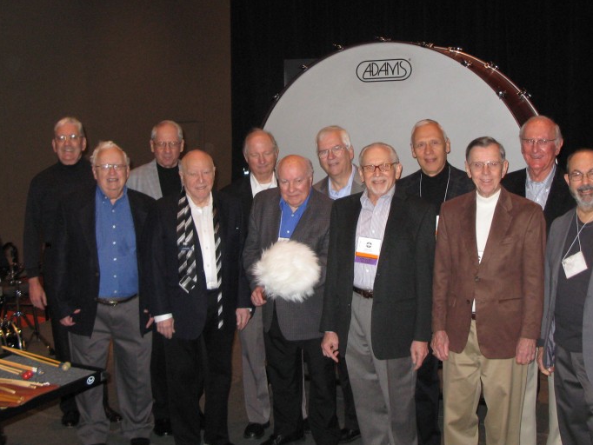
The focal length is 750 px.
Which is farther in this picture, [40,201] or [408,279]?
[40,201]

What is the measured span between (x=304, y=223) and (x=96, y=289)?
1096 millimetres

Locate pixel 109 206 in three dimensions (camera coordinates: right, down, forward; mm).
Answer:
(-939, -82, 3748)

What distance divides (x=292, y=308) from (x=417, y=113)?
2.00m

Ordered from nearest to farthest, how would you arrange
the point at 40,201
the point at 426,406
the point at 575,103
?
the point at 426,406, the point at 40,201, the point at 575,103

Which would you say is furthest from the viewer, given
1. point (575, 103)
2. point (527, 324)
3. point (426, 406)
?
point (575, 103)

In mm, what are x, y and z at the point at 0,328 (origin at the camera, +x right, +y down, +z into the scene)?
(-1900, 676, 4814)

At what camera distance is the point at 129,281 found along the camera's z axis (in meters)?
3.77

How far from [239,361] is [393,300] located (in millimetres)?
2592

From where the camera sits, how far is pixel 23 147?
7.22m

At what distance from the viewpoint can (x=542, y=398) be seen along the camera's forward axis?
4.62 metres

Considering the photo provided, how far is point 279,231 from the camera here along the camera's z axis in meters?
3.65

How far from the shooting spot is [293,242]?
11.4 ft

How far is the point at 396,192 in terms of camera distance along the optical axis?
3.19 m

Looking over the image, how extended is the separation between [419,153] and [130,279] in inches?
64.2

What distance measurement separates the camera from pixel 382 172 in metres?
3.13

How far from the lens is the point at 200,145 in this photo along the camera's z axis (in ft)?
31.8

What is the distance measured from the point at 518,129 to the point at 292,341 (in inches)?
77.3

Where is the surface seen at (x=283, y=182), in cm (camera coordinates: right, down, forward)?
(-6, -19, 356)

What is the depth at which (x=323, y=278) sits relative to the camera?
3.57 meters

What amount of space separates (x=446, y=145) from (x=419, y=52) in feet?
3.78

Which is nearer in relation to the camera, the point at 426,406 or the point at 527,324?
the point at 527,324

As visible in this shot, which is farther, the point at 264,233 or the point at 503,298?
the point at 264,233
